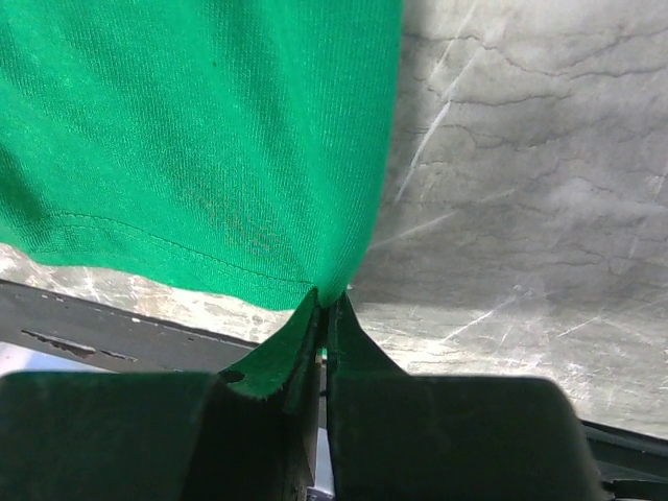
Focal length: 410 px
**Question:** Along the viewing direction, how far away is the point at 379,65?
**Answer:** 7.8 centimeters

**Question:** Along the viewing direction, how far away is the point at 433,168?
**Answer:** 9.6 centimeters

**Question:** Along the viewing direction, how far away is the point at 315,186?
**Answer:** 10.9 centimeters

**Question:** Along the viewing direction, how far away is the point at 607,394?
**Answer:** 16.0 centimeters

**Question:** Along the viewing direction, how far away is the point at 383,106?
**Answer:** 8.5 centimeters

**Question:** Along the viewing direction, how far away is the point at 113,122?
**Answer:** 10.8 centimeters

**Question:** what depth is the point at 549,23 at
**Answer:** 6.7 centimeters

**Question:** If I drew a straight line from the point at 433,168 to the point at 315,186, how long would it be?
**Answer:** 3.1 centimeters

